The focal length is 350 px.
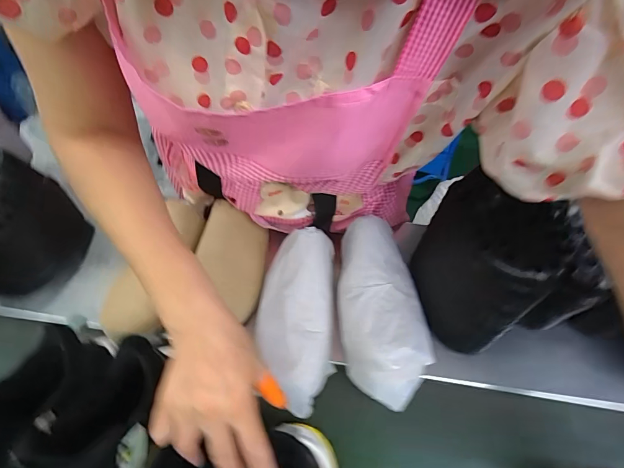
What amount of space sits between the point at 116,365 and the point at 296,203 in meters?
0.266

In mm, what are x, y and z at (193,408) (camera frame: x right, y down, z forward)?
(-97, 144, 291)

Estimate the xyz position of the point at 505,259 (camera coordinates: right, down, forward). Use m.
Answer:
(0.183, 0.024, 0.336)

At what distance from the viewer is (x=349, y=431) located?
56.3cm

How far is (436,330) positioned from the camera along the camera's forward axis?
0.436 m

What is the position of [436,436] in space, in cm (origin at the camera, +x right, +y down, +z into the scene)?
(18.0, 29.1, 51.0)

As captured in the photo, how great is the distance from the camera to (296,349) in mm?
415

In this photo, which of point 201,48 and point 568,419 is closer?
point 201,48

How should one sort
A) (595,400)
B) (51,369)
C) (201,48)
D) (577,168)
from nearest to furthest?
(577,168) < (201,48) < (51,369) < (595,400)

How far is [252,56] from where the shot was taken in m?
0.210

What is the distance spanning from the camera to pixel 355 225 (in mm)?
467

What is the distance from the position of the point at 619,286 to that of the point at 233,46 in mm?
333

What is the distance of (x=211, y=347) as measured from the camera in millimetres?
300

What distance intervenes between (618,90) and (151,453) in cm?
45.2

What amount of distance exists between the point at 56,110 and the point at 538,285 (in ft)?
1.467

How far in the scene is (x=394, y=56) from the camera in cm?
20.9

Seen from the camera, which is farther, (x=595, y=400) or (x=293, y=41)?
(x=595, y=400)

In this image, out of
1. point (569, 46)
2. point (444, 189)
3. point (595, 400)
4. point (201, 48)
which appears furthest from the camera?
point (444, 189)

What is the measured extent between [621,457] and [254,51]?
0.558 meters

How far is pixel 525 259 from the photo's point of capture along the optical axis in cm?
32.9

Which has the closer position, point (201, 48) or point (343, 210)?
point (201, 48)

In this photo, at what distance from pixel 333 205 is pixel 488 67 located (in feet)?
0.881

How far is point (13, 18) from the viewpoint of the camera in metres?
0.195
